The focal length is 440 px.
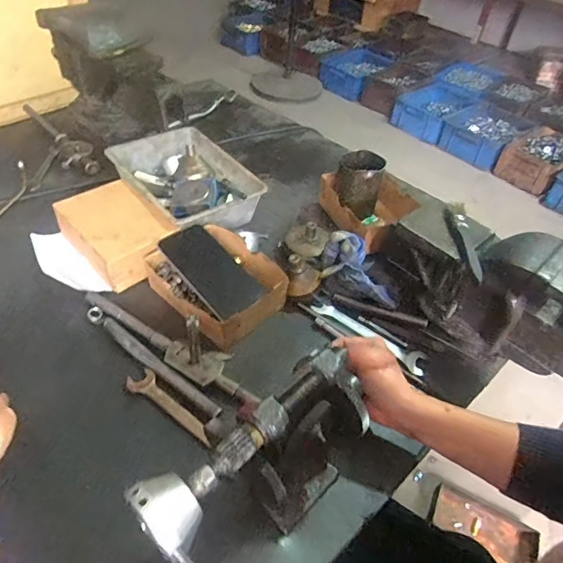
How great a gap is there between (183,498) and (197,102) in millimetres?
984

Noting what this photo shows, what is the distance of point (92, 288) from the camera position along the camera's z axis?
62.0 centimetres

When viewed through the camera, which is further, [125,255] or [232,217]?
[232,217]

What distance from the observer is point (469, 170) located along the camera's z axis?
8.346 feet

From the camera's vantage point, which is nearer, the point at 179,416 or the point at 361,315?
the point at 179,416

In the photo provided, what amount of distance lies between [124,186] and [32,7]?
1.614 metres

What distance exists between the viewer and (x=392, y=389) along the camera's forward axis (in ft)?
1.513

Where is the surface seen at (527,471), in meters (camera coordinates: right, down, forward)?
(0.246, 0.189, 0.441)

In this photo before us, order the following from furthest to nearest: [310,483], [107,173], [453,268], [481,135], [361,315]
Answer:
[481,135] → [107,173] → [361,315] → [453,268] → [310,483]

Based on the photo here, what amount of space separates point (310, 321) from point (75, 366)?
32.3 centimetres

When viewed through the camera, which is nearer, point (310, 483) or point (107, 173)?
point (310, 483)

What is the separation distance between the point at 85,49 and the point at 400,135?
6.406ft

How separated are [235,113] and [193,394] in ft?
2.570

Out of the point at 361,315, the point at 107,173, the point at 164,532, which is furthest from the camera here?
the point at 107,173

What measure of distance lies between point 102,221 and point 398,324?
45.5 centimetres

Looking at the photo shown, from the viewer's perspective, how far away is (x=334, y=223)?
0.787 m

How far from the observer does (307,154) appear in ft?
3.127

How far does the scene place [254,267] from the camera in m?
0.662

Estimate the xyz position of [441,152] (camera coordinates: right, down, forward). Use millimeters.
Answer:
(878, -705, 2426)

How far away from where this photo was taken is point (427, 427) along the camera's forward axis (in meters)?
0.458

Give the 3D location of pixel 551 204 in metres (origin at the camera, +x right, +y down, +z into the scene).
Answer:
(1.237, -0.351, 2.029)

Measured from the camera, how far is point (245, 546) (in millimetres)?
416

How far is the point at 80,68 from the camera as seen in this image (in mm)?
934
